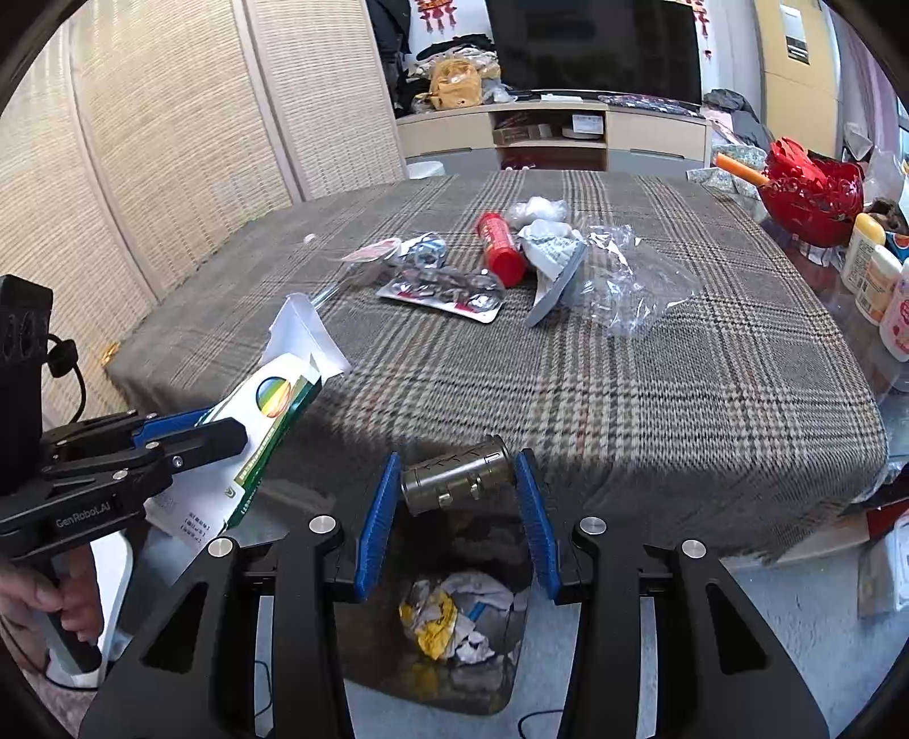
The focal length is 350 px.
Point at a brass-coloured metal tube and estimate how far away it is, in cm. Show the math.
Position in the image: (458, 475)
Edge pixels: (448, 453), (464, 498)
Apparent span = sqrt((464 - 448)^2 + (498 - 453)^2) = 48 px
Real span ≈ 1.7 cm
Depth = focal length * real span / apparent span = 350 * 1.7 / 48 = 12.4 cm
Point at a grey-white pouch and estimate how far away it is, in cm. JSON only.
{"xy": [551, 256], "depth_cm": 21.2}
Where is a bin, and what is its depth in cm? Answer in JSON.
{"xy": [443, 671], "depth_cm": 34.1}
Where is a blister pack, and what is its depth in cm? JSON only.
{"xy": [443, 290], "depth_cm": 26.7}
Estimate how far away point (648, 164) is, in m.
1.13
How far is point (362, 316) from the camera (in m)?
0.28
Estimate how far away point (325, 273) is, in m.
0.36
